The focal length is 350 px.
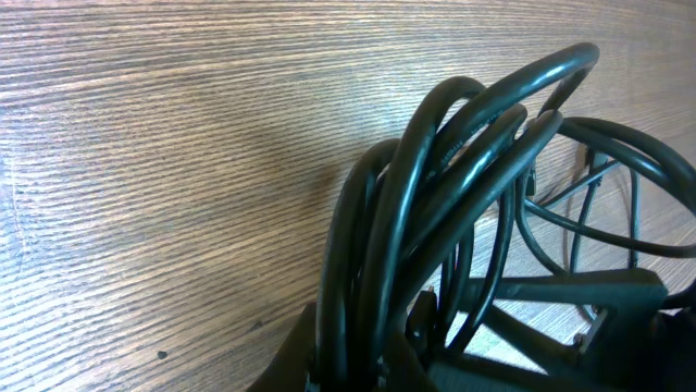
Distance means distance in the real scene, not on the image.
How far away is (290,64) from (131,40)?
2.33 inches

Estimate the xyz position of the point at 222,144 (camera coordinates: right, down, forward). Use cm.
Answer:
(-5.0, -2.1, 13.8)

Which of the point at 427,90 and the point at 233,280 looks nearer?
the point at 233,280

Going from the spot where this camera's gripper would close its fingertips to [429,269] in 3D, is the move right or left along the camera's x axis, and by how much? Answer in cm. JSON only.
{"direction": "right", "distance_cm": 2.0}

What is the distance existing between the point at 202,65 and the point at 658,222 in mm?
454

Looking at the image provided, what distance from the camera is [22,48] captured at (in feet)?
0.351

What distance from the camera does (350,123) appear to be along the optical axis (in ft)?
0.552

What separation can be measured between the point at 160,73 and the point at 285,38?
0.173 feet

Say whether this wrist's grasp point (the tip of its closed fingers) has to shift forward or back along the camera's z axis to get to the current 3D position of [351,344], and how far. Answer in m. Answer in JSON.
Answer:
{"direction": "back", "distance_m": 0.019}

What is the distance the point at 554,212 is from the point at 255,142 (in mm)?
227

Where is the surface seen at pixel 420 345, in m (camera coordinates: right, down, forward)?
(0.026, 0.054, 0.128)

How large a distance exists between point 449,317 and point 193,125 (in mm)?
119

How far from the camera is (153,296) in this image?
0.415 ft

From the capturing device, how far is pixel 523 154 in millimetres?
91

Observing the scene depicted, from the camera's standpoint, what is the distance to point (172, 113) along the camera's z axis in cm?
12.9

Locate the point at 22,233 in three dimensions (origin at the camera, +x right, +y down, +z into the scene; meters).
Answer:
(-0.101, 0.011, 0.108)

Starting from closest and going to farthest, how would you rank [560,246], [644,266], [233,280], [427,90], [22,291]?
[22,291] < [233,280] < [427,90] < [560,246] < [644,266]

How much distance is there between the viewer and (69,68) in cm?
11.3

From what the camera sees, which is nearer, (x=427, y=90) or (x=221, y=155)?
(x=221, y=155)

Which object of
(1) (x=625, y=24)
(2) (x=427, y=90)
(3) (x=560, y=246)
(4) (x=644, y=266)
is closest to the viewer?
(2) (x=427, y=90)

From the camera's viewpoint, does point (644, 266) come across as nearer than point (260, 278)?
No

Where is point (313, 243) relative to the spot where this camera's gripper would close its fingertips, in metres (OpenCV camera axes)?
(-0.015, -0.013, 0.064)

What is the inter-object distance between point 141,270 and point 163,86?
66 mm

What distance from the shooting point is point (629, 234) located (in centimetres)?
33.1

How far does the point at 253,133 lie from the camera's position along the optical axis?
14.4 centimetres

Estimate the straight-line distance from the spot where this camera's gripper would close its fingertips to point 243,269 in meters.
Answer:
0.064

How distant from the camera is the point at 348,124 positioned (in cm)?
16.8
